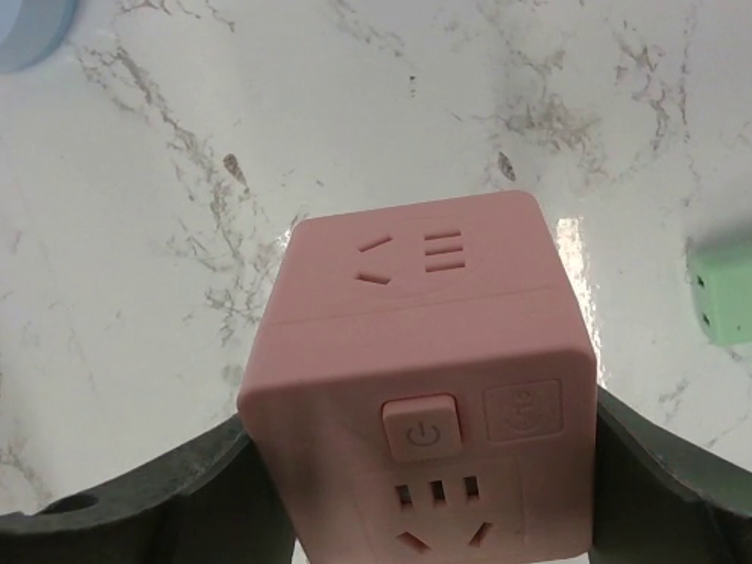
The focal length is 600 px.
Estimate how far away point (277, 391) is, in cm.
9.4
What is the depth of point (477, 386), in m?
0.095
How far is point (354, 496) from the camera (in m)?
0.107
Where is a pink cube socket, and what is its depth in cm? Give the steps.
Position in the image: (417, 399)
Opposite edges: (241, 413), (595, 366)
Size in pixels = √((595 − 241)² + (413 − 366)²) = 357 px
Actual size ≈ 5.8 cm
Depth = focal length × actual size ÷ size in pixels = 600 × 5.8 ÷ 357 = 9.7 cm
